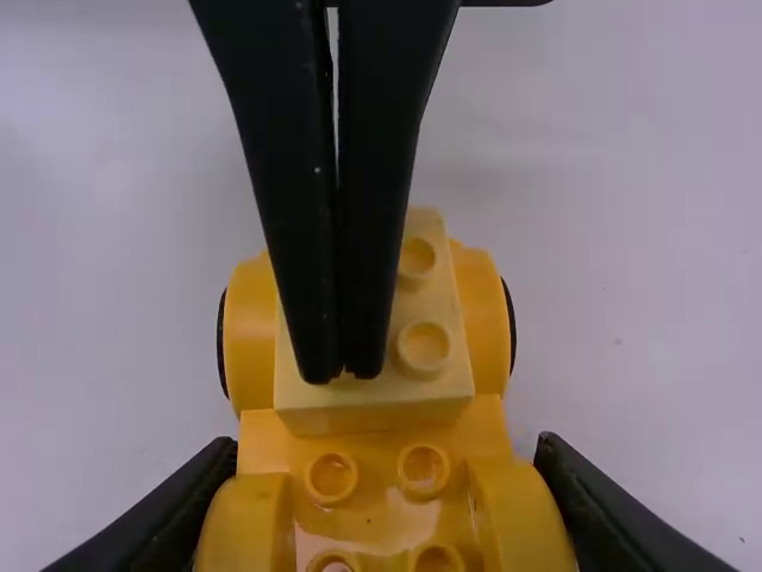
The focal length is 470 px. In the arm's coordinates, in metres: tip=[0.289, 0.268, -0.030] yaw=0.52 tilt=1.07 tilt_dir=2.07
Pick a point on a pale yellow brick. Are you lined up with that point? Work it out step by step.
Pale yellow brick: pixel (405, 387)
Going straight down, the gripper lands at: (385, 462)
Offset right in the picture ≈ 0.003 m
Offset up in the picture ≈ 0.005 m
Picture right, in the arm's axes = (cos(yaw), sin(yaw)) = (cos(0.52), sin(0.52)) = (0.868, 0.497)
Picture up, in the arm's axes = (-sin(yaw), cos(yaw)) = (-0.497, 0.868)
Move = offset right * picture right + offset up * picture up = 0.003 * (0.868, 0.497) + 0.005 * (-0.497, 0.868) = (0.000, 0.006) m
Goal = tip + move = (0.289, 0.268) + (0.000, 0.006) = (0.289, 0.274) m
Length of the move = sqrt(0.000^2 + 0.006^2) = 0.006 m
Lined up (within 0.02 m)? 0.006 < 0.02, so yes
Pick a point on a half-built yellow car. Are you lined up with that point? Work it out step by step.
Half-built yellow car: pixel (372, 524)
Going straight down, the gripper lands at: (385, 462)
Offset right in the picture ≈ -0.002 m
Offset up in the picture ≈ -0.012 m
Picture right, in the arm's axes = (cos(yaw), sin(yaw)) = (cos(0.52), sin(0.52)) = (0.868, 0.497)
Picture up, in the arm's axes = (-sin(yaw), cos(yaw)) = (-0.497, 0.868)
Move = offset right * picture right + offset up * picture up = -0.002 * (0.868, 0.497) + (-0.012) * (-0.497, 0.868) = (0.004, -0.011) m
Goal = tip + move = (0.289, 0.268) + (0.004, -0.011) = (0.293, 0.257) m
Length of the move = sqrt(0.004^2 + (-0.011)^2) = 0.012 m
Lined up (within 0.02 m)? 0.012 < 0.02, so yes
